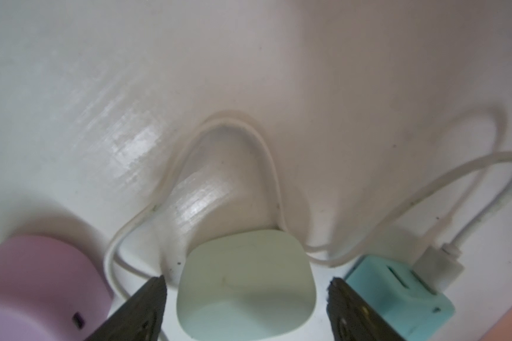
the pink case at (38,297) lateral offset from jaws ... 2.9 in to the left
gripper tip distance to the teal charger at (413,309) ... 3.0 in
